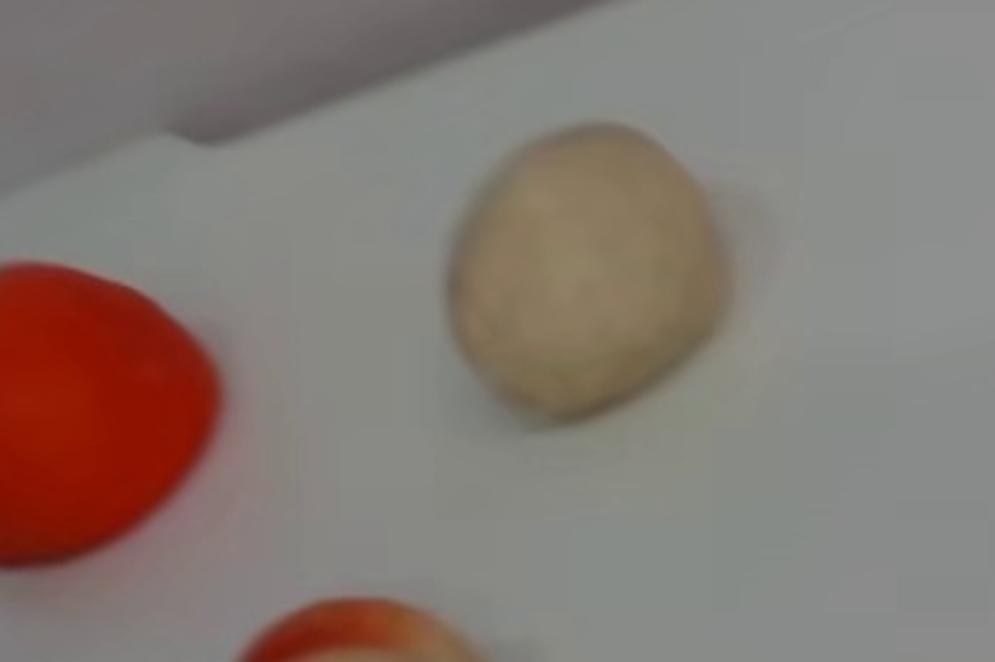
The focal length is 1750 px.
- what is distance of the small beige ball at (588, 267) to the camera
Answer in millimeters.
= 346
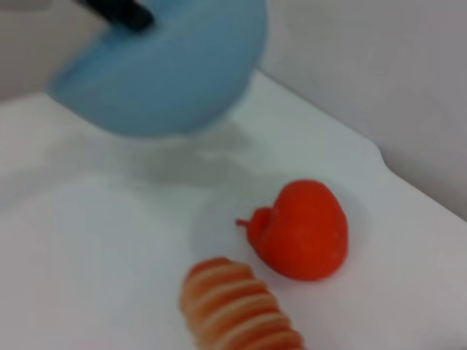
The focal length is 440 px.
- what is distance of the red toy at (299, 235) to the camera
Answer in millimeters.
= 318
